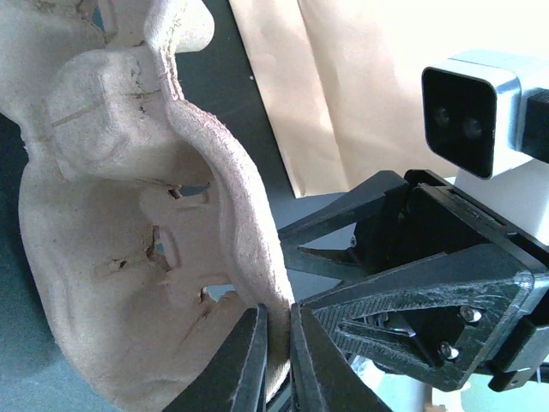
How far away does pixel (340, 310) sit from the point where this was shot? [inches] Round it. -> 5 in
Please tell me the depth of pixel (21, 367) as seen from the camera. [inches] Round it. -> 5 in
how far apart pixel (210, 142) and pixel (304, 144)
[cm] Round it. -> 22 cm
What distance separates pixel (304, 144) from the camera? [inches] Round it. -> 12 in
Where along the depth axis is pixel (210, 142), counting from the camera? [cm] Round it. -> 9 cm
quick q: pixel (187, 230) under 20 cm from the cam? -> yes
